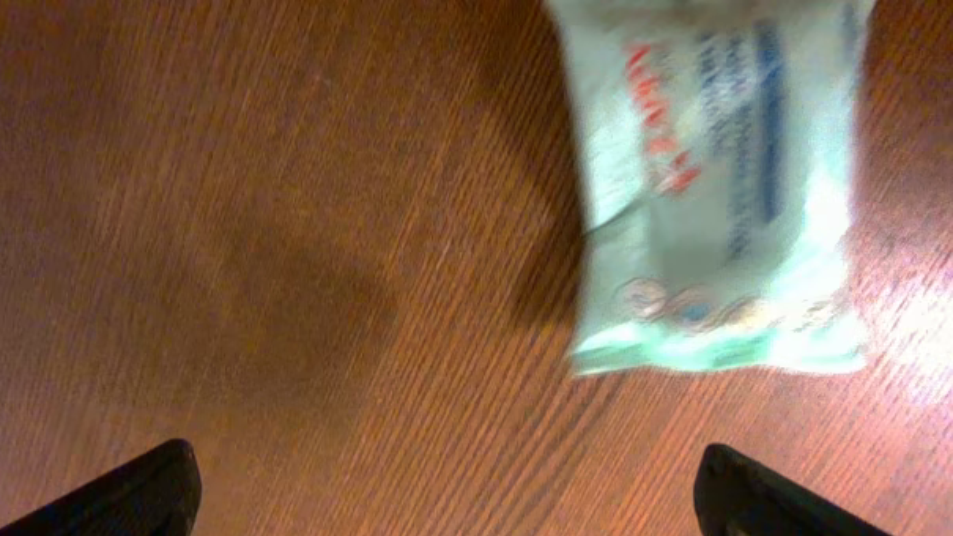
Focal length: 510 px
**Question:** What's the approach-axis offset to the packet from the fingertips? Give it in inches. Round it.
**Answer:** 3 in

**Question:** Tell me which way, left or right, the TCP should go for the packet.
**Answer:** right

